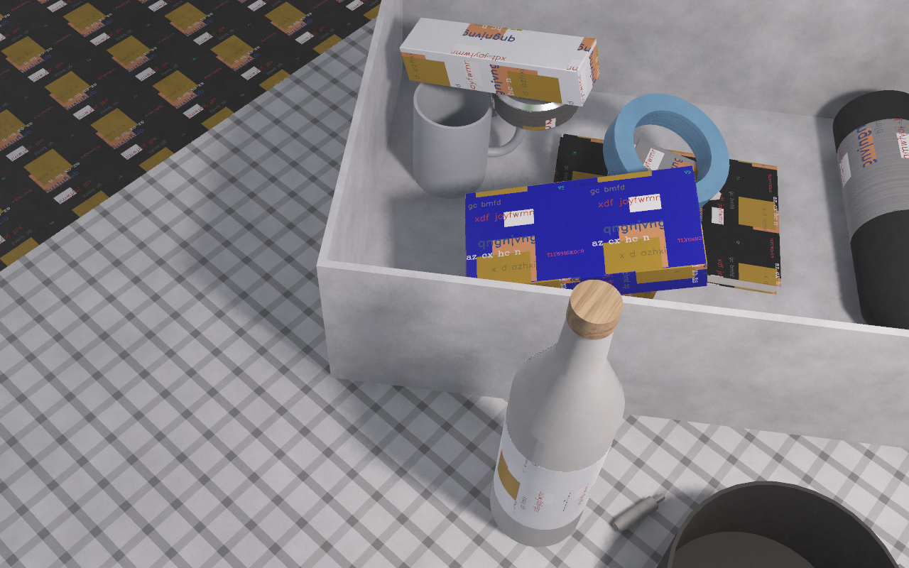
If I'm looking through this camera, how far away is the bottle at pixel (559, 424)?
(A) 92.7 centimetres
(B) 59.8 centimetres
(B)

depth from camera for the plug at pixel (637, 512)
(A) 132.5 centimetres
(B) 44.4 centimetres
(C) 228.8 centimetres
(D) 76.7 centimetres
(D)

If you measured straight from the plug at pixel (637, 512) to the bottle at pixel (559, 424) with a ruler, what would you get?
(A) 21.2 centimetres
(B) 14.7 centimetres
(A)

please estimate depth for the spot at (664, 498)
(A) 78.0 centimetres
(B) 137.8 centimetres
(A)

